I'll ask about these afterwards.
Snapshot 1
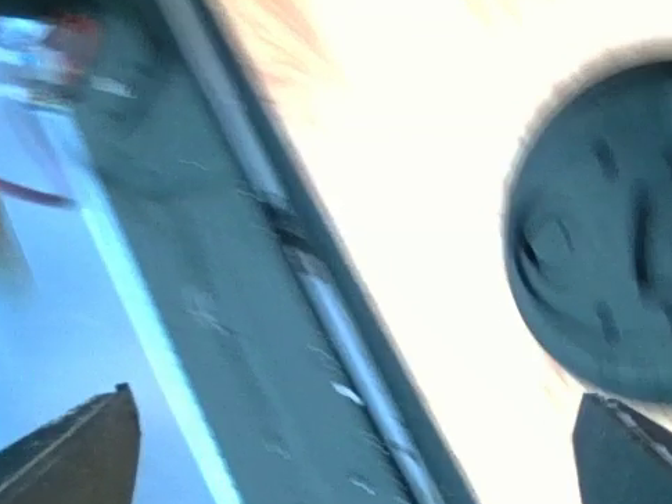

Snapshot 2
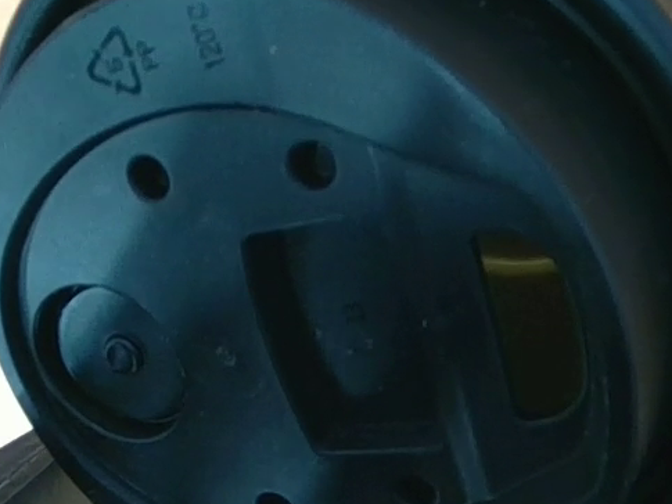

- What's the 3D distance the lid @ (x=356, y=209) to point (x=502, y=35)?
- 0.019 m.
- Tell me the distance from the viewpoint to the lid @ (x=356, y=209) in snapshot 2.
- 0.081 m.
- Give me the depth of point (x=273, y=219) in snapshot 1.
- 0.450 m.
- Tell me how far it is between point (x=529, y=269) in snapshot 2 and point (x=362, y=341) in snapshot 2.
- 0.018 m.
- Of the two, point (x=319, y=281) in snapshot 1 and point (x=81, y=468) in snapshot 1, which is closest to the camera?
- Point (x=81, y=468) in snapshot 1.
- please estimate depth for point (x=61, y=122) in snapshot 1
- 0.567 m.
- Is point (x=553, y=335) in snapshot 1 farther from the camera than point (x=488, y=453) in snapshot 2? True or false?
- True.
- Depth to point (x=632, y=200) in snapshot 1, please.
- 0.199 m.
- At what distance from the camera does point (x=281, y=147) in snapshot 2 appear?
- 0.080 m.
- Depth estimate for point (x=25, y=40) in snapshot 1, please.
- 0.579 m.
